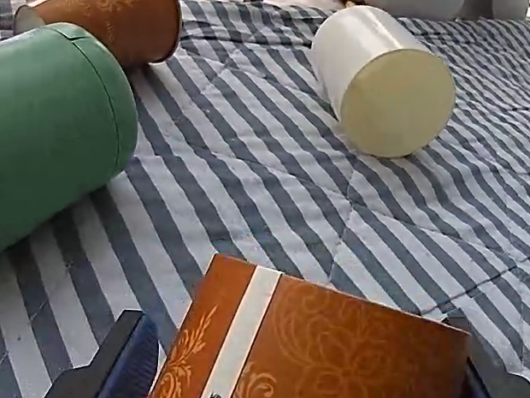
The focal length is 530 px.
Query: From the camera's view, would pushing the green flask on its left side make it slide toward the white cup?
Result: yes
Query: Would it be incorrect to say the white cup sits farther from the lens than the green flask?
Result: no
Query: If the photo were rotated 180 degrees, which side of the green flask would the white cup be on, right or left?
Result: left
